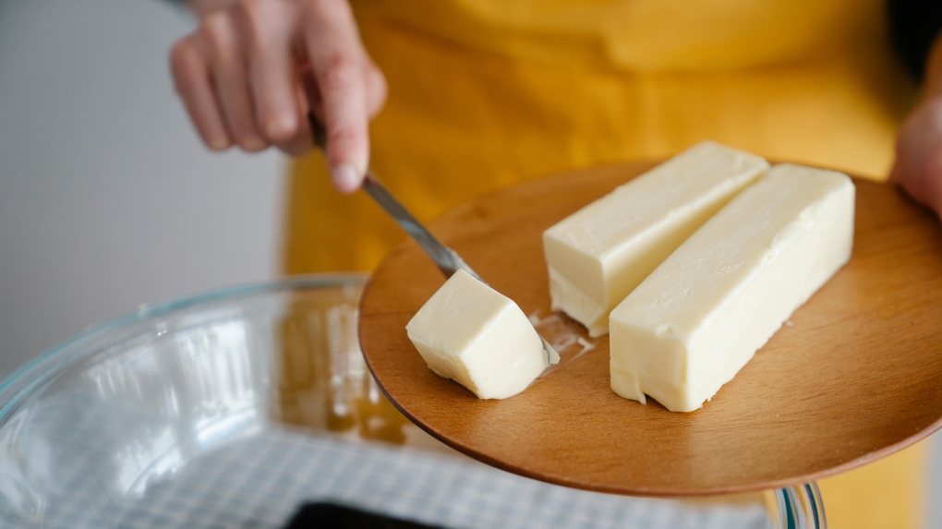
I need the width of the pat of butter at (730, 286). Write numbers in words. four centimetres
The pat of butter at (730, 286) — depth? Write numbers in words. thirty-three centimetres
